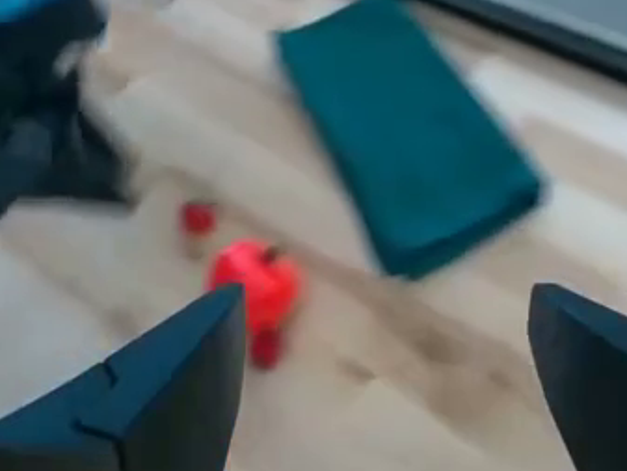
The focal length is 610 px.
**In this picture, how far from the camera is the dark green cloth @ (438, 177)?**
Estimated at 41 cm.

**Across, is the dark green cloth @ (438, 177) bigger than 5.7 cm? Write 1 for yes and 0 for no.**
1

